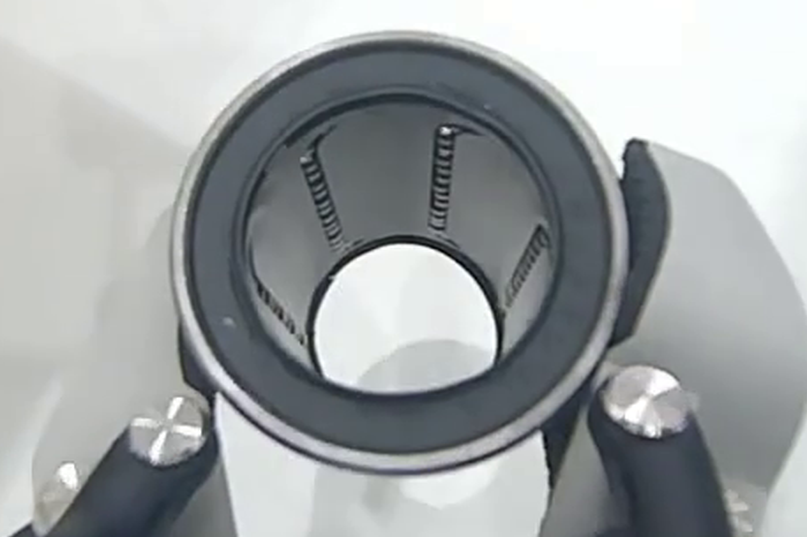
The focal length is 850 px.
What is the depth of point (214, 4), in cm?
27.4
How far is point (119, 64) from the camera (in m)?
0.271
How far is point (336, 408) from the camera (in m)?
0.091
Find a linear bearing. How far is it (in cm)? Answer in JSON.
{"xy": [232, 308], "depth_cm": 9.5}
